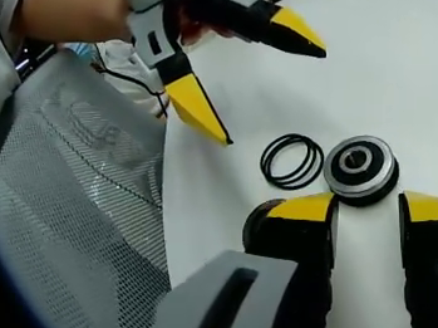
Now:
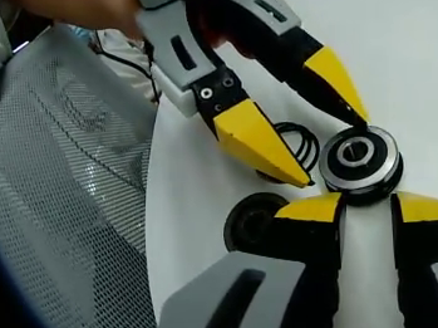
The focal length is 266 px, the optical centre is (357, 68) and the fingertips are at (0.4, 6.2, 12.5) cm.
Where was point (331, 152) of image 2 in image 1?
[334, 160]
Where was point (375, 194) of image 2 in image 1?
[373, 196]
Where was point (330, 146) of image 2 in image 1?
[333, 155]
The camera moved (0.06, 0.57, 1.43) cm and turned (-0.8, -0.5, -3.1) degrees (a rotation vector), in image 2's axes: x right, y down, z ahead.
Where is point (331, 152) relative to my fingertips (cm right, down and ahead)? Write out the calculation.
In image 1: (334, 160)
Lens distortion: small
Corrected for the turn = (334, 160) rotated by (0.8, 0.5, 3.1) degrees = (332, 154)
Disparity in y = 154 - 152 = 2 px, too small to triangulate
Depth ≈ 13.5 cm
Right of the camera ≈ -1.4 cm
Down from the camera ≈ 4.4 cm
Offset = (right, down, depth) - fingertips = (-1.4, 4.4, 13.5) - (0.4, 6.2, 12.5) = (-1.8, -1.8, 1.0) cm
Would the fingertips close on that exact spot? maybe
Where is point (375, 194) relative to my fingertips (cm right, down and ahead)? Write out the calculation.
In image 1: (373, 196)
Lens distortion: too large to triangulate
Depth ≈ 11.9 cm
Right of the camera ≈ 0.9 cm
Down from the camera ≈ 6.1 cm
Offset = (right, down, depth) - fingertips = (0.9, 6.1, 11.9) - (0.4, 6.2, 12.5) = (0.5, -0.1, -0.6) cm
Would the fingertips close on that exact spot? yes
